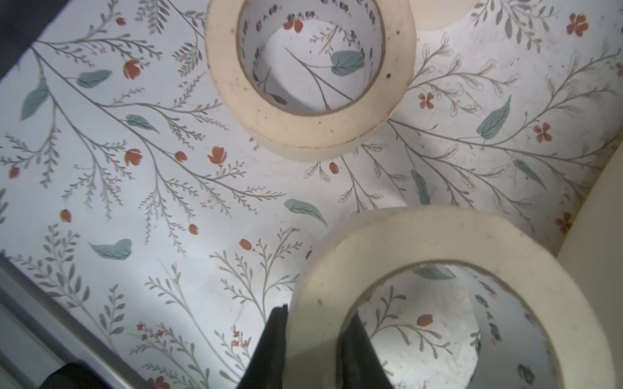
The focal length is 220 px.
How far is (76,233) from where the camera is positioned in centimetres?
14.8

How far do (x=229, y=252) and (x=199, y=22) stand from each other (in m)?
0.153

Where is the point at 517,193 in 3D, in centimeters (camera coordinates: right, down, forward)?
(14.6, 0.0, 15.4)

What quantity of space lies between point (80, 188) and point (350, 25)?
212 mm

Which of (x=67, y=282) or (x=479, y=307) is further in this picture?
(x=67, y=282)

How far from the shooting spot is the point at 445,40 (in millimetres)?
157

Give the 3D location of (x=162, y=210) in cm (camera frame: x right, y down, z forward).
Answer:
(-10.2, 1.1, 15.0)

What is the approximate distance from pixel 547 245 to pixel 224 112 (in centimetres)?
24.2

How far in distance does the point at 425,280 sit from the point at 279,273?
0.100 m

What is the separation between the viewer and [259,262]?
149mm

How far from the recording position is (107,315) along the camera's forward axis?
0.147 m

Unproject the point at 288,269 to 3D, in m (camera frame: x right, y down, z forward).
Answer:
(-0.016, 0.049, 0.149)

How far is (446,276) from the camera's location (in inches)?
5.91

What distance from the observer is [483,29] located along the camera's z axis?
6.22 inches

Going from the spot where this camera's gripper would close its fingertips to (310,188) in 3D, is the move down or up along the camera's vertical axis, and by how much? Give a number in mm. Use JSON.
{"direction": "up", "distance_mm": 54}

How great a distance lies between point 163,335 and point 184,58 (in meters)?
0.179

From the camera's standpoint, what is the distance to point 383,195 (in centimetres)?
15.3

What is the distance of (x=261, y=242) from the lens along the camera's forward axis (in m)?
0.150

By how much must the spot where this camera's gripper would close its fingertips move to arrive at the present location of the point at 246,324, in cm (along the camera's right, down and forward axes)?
(-4.4, 3.3, 5.3)

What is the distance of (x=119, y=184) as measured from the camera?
149mm

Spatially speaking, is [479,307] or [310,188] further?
[310,188]

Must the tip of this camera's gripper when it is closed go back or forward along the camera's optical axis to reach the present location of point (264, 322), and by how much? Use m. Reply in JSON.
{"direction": "forward", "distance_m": 0.053}

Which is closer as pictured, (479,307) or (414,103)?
(479,307)

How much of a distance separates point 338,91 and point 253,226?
107mm

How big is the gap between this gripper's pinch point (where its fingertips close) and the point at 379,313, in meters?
0.076
